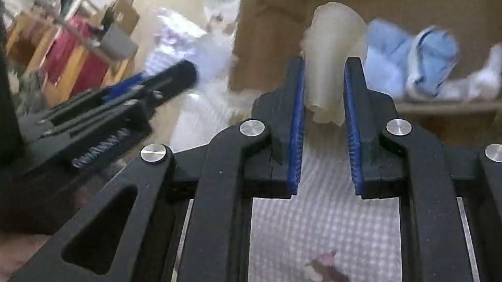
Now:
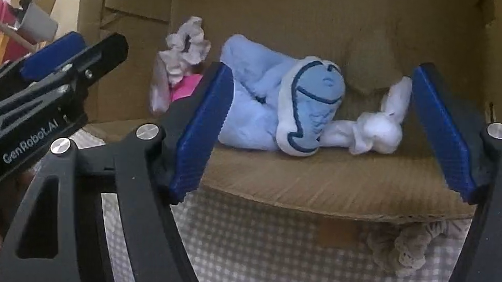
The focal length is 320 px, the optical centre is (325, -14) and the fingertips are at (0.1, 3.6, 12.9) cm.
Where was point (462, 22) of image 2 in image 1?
out of view
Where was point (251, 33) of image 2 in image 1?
[386, 17]
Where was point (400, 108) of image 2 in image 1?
[499, 63]
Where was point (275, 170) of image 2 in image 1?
[410, 105]
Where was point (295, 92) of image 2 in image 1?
[419, 51]
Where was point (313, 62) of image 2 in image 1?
[432, 29]
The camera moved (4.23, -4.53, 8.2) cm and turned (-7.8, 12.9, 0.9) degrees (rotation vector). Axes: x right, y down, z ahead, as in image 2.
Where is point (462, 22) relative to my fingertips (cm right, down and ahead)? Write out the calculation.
Match in image 1: out of view, so can't triangulate
Depth by eye ≈ 19.6 cm
Right of the camera ≈ 9.0 cm
Down from the camera ≈ 2.4 cm
Offset = (right, down, depth) - fingertips = (9.0, 2.4, 19.6) - (0.1, 3.6, 12.9) = (8.9, -1.2, 6.7) cm
Would the fingertips close on that exact spot? no
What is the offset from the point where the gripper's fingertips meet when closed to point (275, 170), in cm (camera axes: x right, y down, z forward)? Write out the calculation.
Match in image 1: (410, 105)
Lens distortion: too large to triangulate
Depth by eye ≈ 15.6 cm
Right of the camera ≈ -2.8 cm
Down from the camera ≈ 10.3 cm
Offset = (right, down, depth) - fingertips = (-2.8, 10.3, 15.6) - (0.1, 3.6, 12.9) = (-2.9, 6.7, 2.7) cm
Would the fingertips close on that exact spot? no
